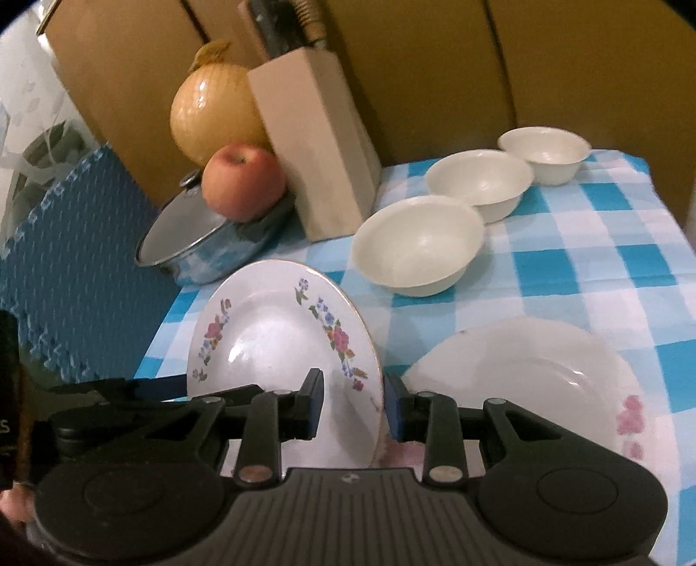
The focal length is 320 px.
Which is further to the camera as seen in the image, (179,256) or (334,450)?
(179,256)

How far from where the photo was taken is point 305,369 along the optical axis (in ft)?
0.587

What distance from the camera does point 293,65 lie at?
10.05 inches

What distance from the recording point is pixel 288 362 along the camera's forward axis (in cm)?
18.7

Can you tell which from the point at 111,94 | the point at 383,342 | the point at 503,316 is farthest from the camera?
the point at 111,94

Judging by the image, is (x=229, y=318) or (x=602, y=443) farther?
(x=229, y=318)

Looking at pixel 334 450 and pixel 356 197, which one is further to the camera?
pixel 356 197

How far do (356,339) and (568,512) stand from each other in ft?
0.406

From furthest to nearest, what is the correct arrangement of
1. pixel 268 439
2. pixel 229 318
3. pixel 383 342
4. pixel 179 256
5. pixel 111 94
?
pixel 111 94 > pixel 179 256 > pixel 383 342 > pixel 229 318 > pixel 268 439

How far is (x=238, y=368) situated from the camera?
20.7cm

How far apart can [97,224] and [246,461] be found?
78.9 cm

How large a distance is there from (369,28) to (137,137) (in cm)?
50.0

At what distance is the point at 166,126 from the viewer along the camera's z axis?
0.470 metres

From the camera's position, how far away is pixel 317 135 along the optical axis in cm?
30.0

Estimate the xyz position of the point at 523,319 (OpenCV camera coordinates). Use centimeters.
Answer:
(12.5, 1.2, 21.1)

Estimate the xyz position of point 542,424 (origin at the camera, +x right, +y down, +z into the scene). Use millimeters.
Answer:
(50, 32, 70)

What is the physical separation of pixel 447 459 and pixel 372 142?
0.462 metres

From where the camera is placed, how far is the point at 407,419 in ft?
0.321

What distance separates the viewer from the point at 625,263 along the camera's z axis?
8.39 inches

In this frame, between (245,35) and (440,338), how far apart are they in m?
0.458

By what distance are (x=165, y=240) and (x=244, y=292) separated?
0.303 metres

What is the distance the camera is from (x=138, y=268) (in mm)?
691

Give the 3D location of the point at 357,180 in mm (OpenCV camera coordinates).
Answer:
(8, -139, 350)
